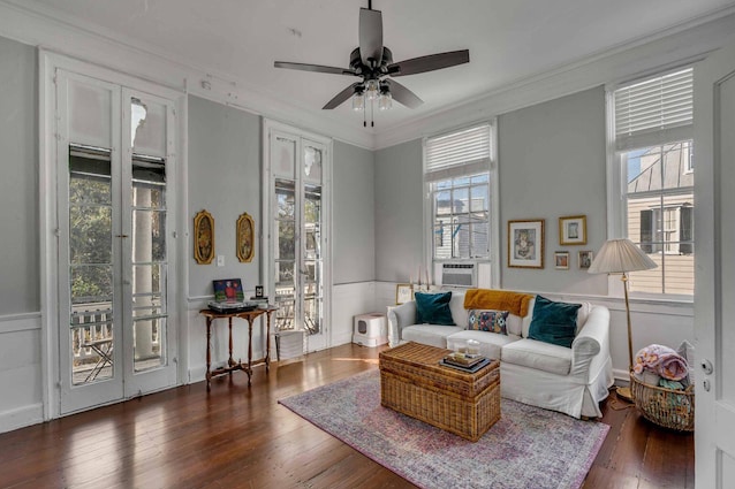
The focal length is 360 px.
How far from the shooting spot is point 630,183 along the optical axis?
3.58 meters

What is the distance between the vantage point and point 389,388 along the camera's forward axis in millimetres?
3117

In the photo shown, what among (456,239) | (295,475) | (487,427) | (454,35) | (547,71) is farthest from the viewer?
(456,239)

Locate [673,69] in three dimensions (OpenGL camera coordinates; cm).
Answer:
(281, 161, -329)

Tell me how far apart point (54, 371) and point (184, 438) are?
1.38 metres

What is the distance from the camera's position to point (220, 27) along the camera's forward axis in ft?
10.3

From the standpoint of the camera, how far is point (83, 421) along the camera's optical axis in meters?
2.97

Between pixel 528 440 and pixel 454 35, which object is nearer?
pixel 528 440

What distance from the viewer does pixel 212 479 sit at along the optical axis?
220cm

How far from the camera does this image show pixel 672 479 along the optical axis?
2.16 meters

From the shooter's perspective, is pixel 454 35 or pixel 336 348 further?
pixel 336 348

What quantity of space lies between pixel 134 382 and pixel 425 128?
4.72 metres

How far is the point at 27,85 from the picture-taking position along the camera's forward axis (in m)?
2.94

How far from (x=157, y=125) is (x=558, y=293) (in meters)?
4.63

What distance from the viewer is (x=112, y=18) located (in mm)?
3054

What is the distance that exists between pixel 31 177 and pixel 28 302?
102 centimetres

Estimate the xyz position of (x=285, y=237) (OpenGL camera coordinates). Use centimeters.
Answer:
(-110, 9, -477)

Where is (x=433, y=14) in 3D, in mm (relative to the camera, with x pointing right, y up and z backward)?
(552, 1920, -2990)

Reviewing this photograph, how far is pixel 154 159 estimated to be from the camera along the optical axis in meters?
3.66

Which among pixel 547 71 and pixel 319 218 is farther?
pixel 319 218

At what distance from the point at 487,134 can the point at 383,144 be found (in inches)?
71.2

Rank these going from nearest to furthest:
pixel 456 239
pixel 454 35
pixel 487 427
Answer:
pixel 487 427, pixel 454 35, pixel 456 239

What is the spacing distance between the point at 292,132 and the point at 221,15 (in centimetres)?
191
